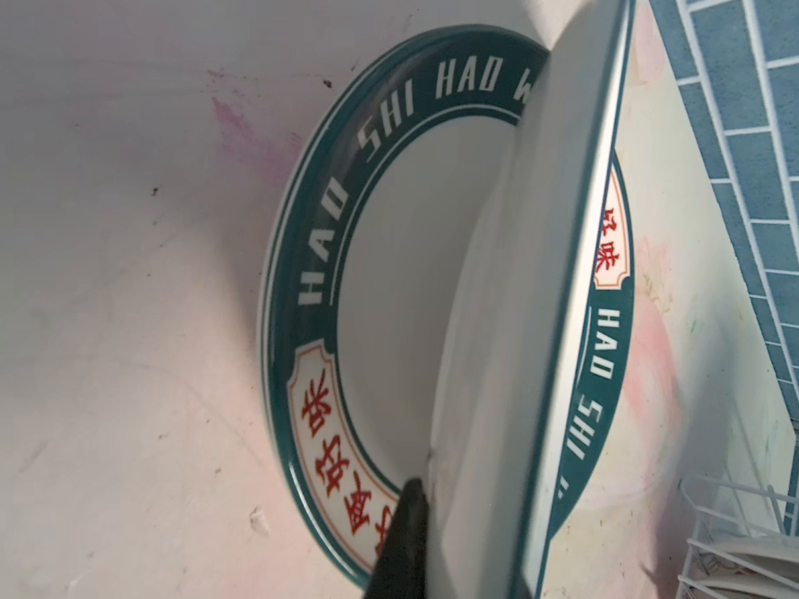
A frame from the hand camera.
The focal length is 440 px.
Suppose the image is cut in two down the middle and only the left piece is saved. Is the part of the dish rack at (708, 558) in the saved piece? No
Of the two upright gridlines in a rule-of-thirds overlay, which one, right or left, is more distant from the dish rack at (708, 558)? Left
